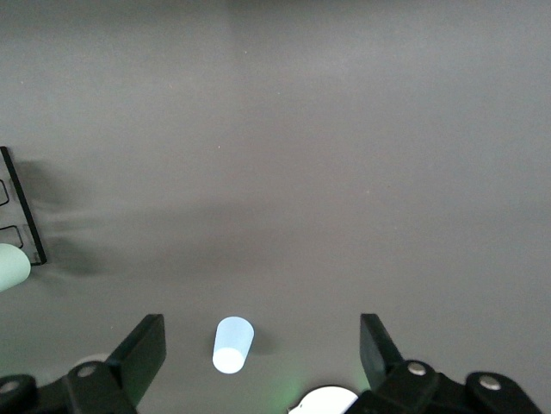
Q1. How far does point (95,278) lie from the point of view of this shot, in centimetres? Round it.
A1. 66 centimetres

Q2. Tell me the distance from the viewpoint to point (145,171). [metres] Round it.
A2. 0.59 metres

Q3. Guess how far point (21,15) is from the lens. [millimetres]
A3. 515 millimetres

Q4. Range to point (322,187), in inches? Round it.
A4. 23 inches

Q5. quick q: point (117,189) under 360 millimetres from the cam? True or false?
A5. false

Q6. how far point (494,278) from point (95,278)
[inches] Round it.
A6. 31 inches

